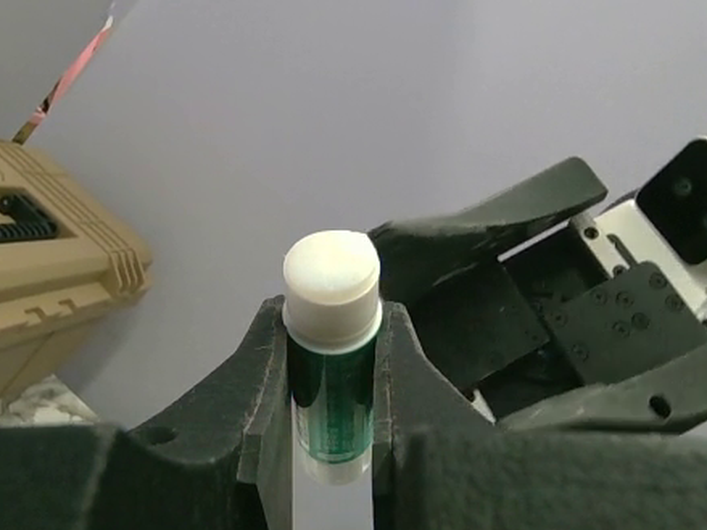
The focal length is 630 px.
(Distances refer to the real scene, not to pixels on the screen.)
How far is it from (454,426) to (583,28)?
746 mm

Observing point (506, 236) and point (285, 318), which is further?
point (506, 236)

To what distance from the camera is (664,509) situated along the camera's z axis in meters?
0.031

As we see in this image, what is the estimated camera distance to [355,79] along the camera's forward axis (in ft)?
2.521

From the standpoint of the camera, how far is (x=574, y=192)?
250mm

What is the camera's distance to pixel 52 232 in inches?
24.53

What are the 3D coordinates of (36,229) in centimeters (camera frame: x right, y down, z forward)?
(-30.2, -3.4, 60.5)

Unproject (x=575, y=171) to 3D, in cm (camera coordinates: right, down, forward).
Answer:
(9.2, -3.9, 25.7)

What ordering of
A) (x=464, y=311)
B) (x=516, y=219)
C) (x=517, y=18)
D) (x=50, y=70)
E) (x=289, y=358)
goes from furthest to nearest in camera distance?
(x=50, y=70) → (x=517, y=18) → (x=464, y=311) → (x=516, y=219) → (x=289, y=358)

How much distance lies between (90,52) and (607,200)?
686 mm

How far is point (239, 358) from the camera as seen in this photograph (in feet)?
0.346

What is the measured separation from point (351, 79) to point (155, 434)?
0.736 m

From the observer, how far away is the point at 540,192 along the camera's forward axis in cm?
24.7

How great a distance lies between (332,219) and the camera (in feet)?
2.586

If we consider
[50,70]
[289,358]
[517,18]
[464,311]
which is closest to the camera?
[289,358]

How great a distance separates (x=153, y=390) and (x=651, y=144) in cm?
69.4

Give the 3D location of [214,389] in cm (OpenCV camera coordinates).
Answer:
(-2.0, 1.8, 9.3)

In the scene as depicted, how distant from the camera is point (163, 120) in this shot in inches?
32.05

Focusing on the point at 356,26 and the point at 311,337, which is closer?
the point at 311,337

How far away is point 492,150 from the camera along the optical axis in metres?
0.747

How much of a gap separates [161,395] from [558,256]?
69.1 centimetres

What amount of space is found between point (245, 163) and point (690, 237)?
2.040 feet

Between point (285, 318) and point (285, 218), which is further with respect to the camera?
point (285, 218)
